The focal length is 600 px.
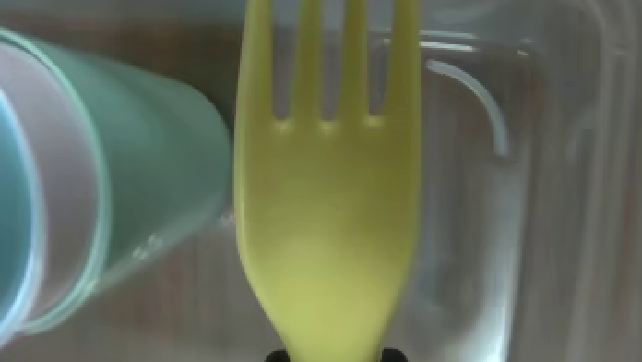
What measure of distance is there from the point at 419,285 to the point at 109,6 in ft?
0.51

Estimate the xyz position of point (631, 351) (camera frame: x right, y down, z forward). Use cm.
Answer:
(10.0, 5.5, 18.9)

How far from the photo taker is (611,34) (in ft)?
0.58

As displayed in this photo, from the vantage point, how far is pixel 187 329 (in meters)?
0.24

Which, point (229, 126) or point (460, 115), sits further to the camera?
point (229, 126)

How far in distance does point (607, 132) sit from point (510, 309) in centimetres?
6.6

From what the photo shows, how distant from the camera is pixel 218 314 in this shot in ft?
0.77

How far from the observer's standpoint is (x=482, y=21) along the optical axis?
0.19 metres

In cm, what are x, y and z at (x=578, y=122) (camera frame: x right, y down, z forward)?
(8.1, -1.8, 18.4)

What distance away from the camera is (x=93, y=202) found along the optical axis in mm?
140

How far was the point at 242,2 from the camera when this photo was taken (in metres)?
0.21

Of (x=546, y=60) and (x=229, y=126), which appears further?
(x=229, y=126)

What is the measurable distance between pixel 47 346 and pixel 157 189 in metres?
0.14

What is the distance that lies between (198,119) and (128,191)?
55 mm

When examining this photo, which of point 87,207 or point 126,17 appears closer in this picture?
point 87,207

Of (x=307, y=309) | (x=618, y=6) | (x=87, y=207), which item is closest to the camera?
(x=307, y=309)

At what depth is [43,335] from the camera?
0.26 meters

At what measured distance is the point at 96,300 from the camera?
25.1 cm

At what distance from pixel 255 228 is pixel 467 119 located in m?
0.13

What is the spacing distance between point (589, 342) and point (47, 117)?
0.17m

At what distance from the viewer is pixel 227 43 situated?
216 millimetres

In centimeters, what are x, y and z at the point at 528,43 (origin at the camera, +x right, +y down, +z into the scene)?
(6.5, -4.3, 18.5)

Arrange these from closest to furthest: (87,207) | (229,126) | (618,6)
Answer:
(87,207) < (618,6) < (229,126)
